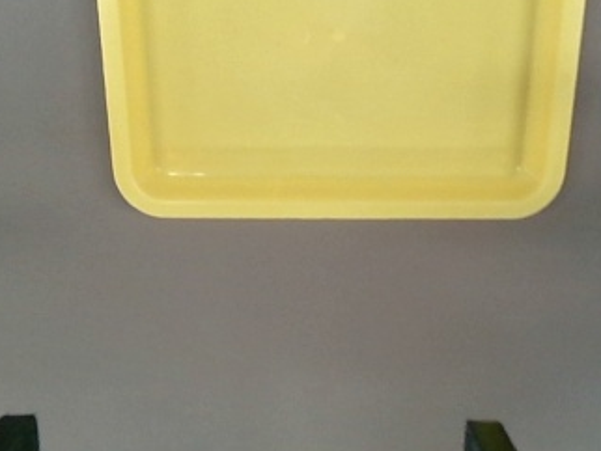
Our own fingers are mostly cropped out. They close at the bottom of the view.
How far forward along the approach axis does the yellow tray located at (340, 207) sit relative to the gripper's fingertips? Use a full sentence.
Projected onto the approach axis, the distance from the fingertips to the yellow tray located at (340, 207) comes to 15.1 in.
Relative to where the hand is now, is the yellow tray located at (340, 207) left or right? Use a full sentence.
Horizontally, the yellow tray located at (340, 207) is offset from the gripper to the right.
